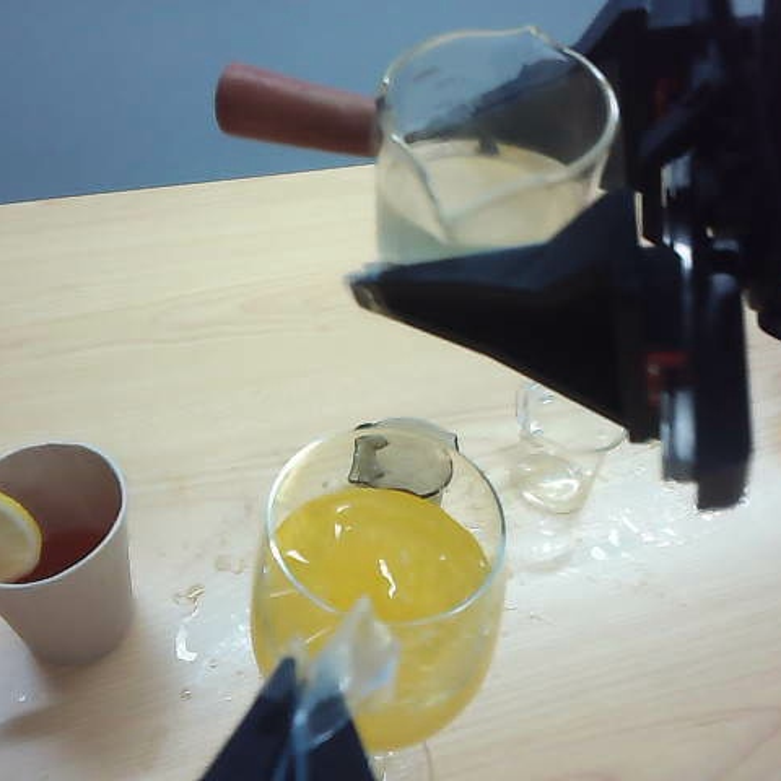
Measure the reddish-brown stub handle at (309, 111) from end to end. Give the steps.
True span ≈ 4.5 cm
Edge pixels: (215, 94), (373, 124)
Apparent span = sqrt((373 - 215)^2 + (124 - 94)^2) = 161 px
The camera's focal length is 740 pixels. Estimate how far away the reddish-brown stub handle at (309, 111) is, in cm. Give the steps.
Distance from the camera = focal length * true span / apparent span = 740 * 4.5 / 161 = 20.7 cm
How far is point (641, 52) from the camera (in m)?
0.192
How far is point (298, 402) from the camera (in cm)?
50.4
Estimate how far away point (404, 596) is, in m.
0.211
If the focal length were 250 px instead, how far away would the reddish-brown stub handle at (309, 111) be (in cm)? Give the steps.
Distance from the camera = focal length * true span / apparent span = 250 * 4.5 / 161 = 7.0 cm
